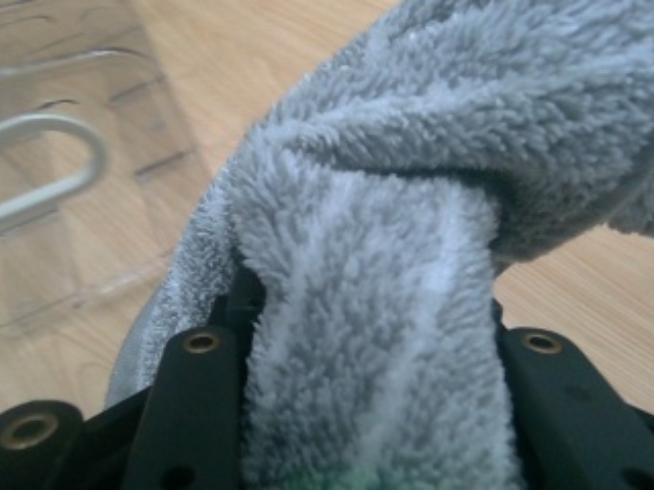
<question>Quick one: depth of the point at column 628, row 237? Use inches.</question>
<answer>Roughly 10.2 inches.</answer>
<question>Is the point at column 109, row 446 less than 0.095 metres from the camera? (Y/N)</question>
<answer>Y.</answer>
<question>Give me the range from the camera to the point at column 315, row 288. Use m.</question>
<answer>Roughly 0.072 metres.</answer>
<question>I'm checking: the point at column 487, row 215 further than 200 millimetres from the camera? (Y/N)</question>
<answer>N.</answer>
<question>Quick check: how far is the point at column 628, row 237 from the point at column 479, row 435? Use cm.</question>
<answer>Roughly 25.0 centimetres.</answer>
